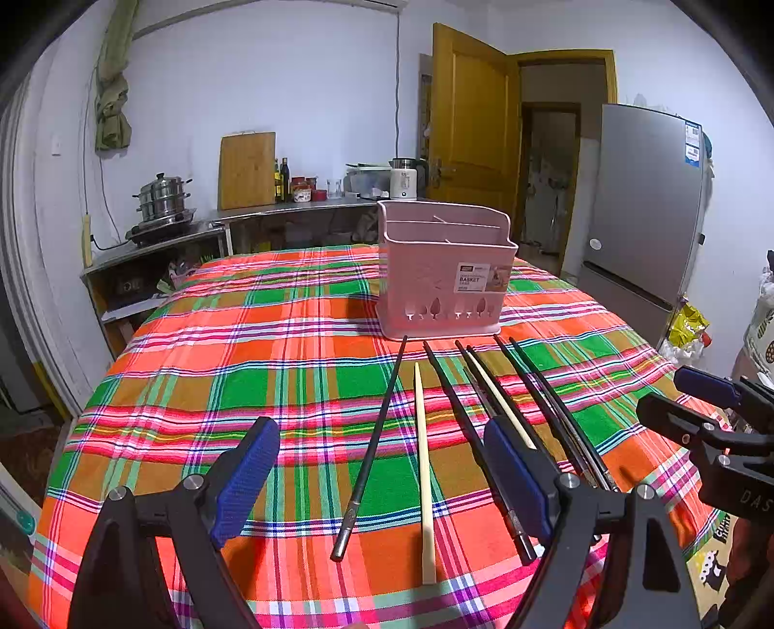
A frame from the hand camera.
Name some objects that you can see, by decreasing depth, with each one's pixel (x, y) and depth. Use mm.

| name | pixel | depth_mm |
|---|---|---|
| wooden door | [474, 151] | 1570 |
| clear plastic container | [368, 182] | 1534 |
| dark glass bottle | [285, 175] | 1436 |
| white electric kettle | [404, 180] | 1382 |
| wooden cutting board | [246, 177] | 1335 |
| pink plastic basket | [445, 269] | 292 |
| black chopstick | [575, 457] | 186 |
| black chopstick | [604, 479] | 161 |
| black chopstick | [349, 518] | 153 |
| black chopstick | [526, 550] | 130 |
| light wooden chopstick | [428, 564] | 130 |

